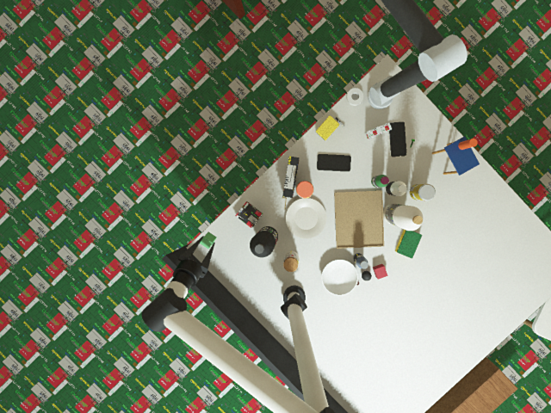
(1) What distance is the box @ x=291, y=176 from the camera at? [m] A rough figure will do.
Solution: 1.4 m.
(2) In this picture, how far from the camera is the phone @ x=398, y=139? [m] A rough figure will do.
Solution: 1.4 m.
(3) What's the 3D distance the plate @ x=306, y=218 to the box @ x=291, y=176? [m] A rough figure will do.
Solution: 0.2 m.
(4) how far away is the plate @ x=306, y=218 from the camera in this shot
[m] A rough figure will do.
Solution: 1.5 m.
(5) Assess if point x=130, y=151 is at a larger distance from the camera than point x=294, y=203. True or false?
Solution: True.
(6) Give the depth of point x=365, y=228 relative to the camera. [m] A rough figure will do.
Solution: 1.4 m.
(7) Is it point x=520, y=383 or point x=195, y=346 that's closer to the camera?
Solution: Point x=195, y=346.
